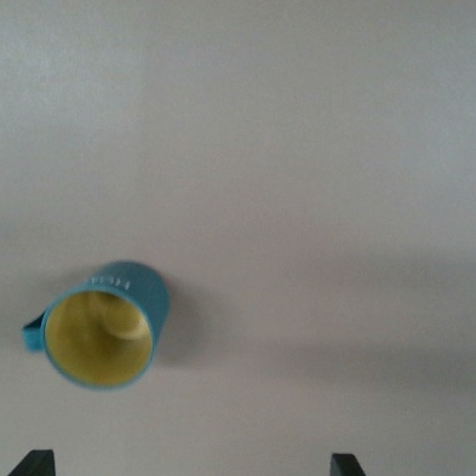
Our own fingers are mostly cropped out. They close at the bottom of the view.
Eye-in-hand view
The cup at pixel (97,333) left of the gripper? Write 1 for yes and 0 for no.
1

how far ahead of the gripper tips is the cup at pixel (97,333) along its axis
25 cm

